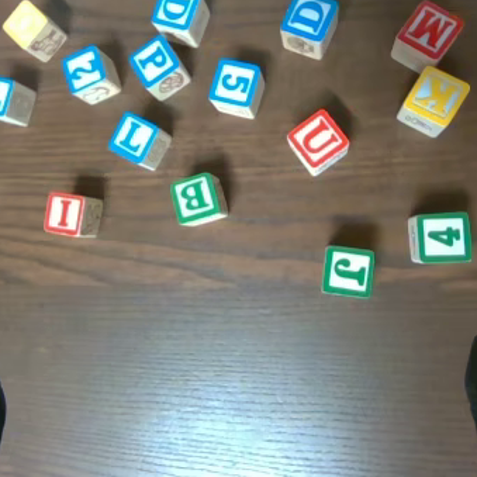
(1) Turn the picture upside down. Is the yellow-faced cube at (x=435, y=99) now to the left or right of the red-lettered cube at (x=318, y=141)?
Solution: Left
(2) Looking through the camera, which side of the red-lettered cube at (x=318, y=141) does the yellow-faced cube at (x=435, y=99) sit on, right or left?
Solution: Right
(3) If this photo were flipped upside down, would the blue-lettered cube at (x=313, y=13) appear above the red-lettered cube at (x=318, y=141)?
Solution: No
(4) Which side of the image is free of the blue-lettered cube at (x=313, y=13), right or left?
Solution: Left
